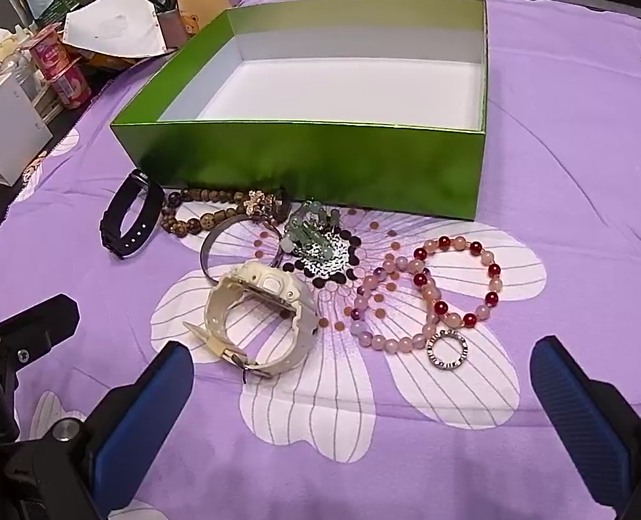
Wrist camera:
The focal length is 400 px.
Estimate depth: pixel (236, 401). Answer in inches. 8.6
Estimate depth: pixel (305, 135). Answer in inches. 9.0
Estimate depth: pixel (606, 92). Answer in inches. 11.6
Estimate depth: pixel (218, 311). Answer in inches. 9.6
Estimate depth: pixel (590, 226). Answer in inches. 8.9
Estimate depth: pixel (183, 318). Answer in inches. 10.0
